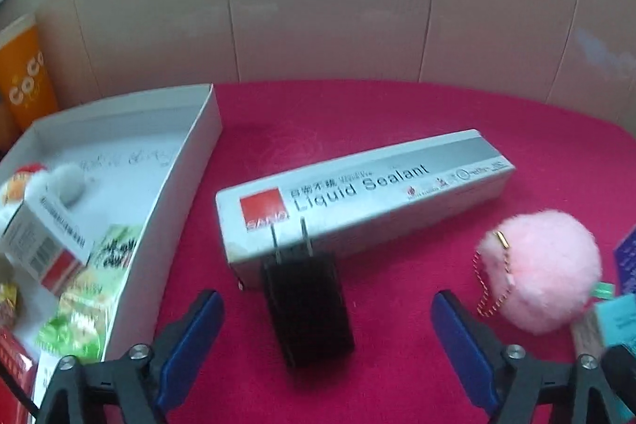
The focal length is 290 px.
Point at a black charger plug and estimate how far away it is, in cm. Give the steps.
Pixel: (306, 307)
Edges: (267, 301), (339, 283)
Apparent size = sqrt((339 - 267)^2 + (301 - 283)^2) = 74 px
True size ≈ 3.0 cm
Distance = focal length * true size / apparent size = 290 * 3.0 / 74 = 11.8 cm
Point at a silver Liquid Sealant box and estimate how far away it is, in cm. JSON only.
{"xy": [369, 195], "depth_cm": 14.0}
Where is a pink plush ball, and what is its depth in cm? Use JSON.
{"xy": [541, 269], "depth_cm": 9.7}
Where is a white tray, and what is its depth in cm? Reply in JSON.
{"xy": [200, 137], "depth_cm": 18.2}
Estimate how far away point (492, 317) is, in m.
0.13
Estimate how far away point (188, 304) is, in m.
0.13
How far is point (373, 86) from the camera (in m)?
0.28
